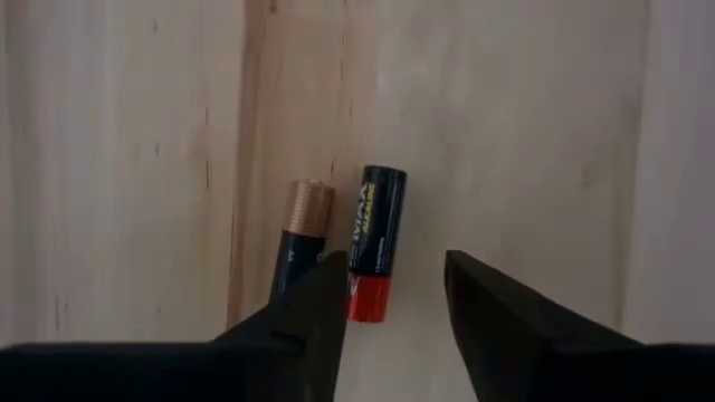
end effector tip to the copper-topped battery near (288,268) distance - 3 cm
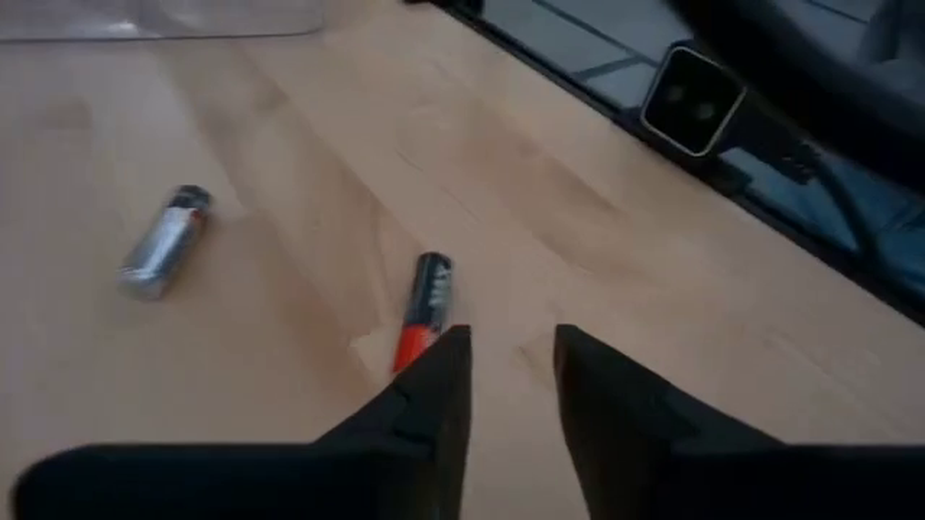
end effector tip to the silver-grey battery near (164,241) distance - 14 cm
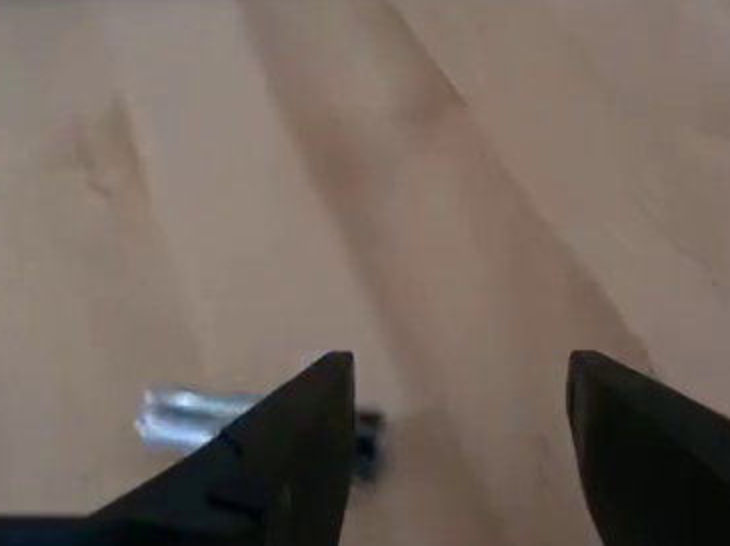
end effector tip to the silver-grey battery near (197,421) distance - 6 cm
